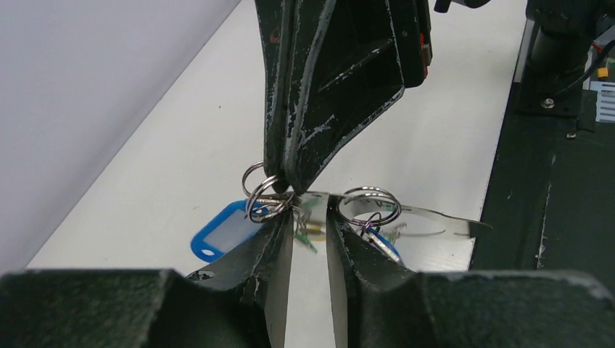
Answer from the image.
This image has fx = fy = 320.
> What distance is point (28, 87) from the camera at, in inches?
20.8 inches.
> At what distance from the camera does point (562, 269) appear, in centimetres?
32.1 centimetres.
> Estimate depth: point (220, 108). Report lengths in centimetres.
63.8 centimetres.
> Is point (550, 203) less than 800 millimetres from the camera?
Yes.
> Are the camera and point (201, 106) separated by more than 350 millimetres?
Yes.
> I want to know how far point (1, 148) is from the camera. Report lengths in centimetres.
51.7 centimetres.
